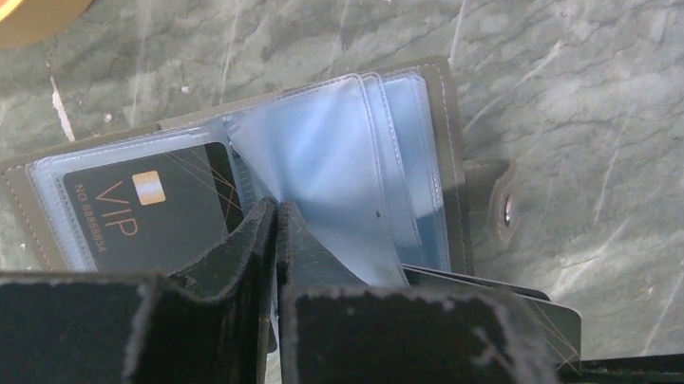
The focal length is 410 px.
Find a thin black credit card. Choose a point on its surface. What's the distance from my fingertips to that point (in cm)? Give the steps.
Where the fingertips would meet: at (277, 207), depth ≈ 14.9 cm
Thin black credit card: at (157, 201), depth ≈ 13.8 cm
Ahead = object depth − fingertip depth = 13.8 − 14.9 = -1.1 cm
Right of the fingertips ≈ -4.0 cm
Down from the fingertips ≈ -0.3 cm
Distance = √(ahead² + right² + down²) = √((-1.1)² + (-4.0)² + (-0.3)²) = 4.2 cm
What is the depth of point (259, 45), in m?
0.139
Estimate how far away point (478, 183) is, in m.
0.157
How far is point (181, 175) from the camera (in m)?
0.136
